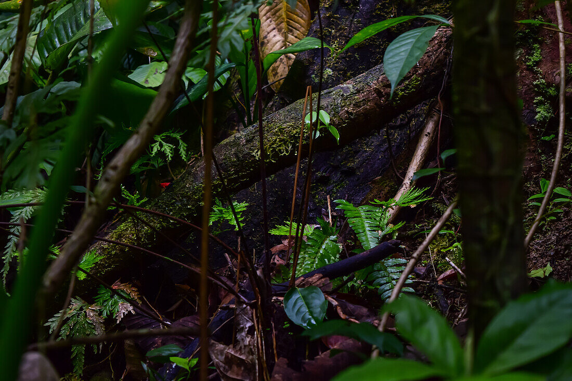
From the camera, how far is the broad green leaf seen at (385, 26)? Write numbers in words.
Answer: eighty-four centimetres
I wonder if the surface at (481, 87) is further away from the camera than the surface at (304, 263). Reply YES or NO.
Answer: NO
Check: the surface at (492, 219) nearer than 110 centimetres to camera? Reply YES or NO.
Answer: YES
